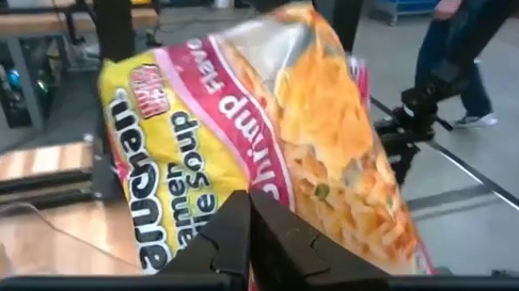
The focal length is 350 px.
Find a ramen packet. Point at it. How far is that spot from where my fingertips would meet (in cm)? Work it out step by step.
Where the fingertips would meet: pixel (252, 205), depth ≈ 11.0 cm
Ramen packet: pixel (235, 104), depth ≈ 11.5 cm
Forward = object depth - fingertip depth = 11.5 - 11.0 = 0.5 cm
Right of the fingertips ≈ -0.5 cm
Down from the fingertips ≈ -3.2 cm
Distance = sqrt(forward^2 + right^2 + down^2) = sqrt(0.5^2 + (-0.5)^2 + (-3.2)^2) = 3.3 cm
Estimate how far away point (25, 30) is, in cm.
159.8
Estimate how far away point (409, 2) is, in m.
4.436
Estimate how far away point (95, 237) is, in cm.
51.7
